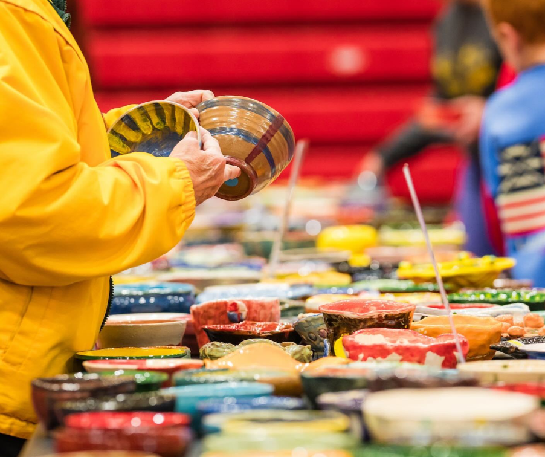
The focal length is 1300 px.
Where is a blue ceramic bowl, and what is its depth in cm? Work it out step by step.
Location: (214, 392)
Edges: (162, 393), (274, 387)
Size in the image = √((274 − 162)² + (393 − 387)²) = 112 px
True size ≈ 11.4 cm
Depth = focal length × true size ÷ size in the image = 1300 × 11.4 ÷ 112 = 132.3 cm
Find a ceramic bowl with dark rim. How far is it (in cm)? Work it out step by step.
Location: (117, 404)
Edges: (54, 408), (175, 399)
Size in the image = √((175 − 54)² + (408 − 399)²) = 121 px
True size ≈ 12.1 cm
Depth = focal length × true size ÷ size in the image = 1300 × 12.1 ÷ 121 = 130.0 cm
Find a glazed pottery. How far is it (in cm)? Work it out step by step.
Location: (449, 416)
Edges: (364, 415), (535, 410)
Size in the image = √((535 − 364)² + (415 − 410)²) = 171 px
True size ≈ 15.7 cm
Depth = focal length × true size ÷ size in the image = 1300 × 15.7 ÷ 171 = 119.4 cm
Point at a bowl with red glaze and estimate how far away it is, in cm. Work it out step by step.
Location: (403, 347)
Edges: (342, 344), (467, 351)
Size in the image = √((467 − 342)² + (351 − 344)²) = 125 px
True size ≈ 14.3 cm
Depth = focal length × true size ÷ size in the image = 1300 × 14.3 ÷ 125 = 148.7 cm
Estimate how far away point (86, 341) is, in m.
1.645
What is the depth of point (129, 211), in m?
1.529
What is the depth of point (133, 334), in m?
1.727
